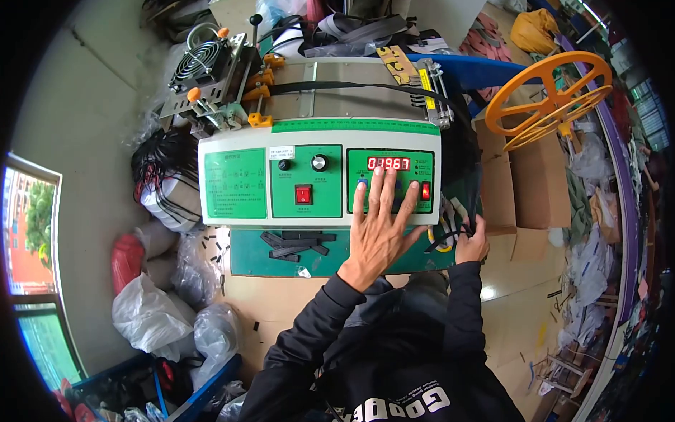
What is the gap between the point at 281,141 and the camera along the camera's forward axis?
312mm

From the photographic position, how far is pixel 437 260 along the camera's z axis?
447 millimetres

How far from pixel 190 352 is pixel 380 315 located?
3.605 ft

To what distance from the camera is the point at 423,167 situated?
0.315 metres

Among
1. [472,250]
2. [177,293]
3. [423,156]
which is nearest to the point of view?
[423,156]

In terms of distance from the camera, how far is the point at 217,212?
13.19 inches

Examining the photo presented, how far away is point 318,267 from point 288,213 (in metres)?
0.170

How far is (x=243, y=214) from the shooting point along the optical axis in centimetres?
33.8

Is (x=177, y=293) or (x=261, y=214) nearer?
(x=261, y=214)

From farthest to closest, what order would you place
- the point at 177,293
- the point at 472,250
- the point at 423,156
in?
the point at 177,293, the point at 472,250, the point at 423,156

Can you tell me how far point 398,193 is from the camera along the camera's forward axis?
32.1 cm

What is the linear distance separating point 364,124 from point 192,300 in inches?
51.46

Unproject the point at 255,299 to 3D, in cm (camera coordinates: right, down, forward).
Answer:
(-50.1, 53.6, 120.2)

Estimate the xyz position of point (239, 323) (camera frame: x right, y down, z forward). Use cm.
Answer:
(-56.5, 64.0, 106.1)

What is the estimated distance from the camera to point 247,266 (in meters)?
0.451

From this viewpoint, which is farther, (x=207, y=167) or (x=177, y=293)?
(x=177, y=293)

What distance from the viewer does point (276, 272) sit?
0.453 meters

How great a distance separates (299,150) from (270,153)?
0.045m

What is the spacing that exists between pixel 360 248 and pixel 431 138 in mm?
202

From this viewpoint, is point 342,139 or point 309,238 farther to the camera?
point 309,238

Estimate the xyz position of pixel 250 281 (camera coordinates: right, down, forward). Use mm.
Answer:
(-580, 460, 1327)

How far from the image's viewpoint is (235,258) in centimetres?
45.3

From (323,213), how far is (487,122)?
386 millimetres
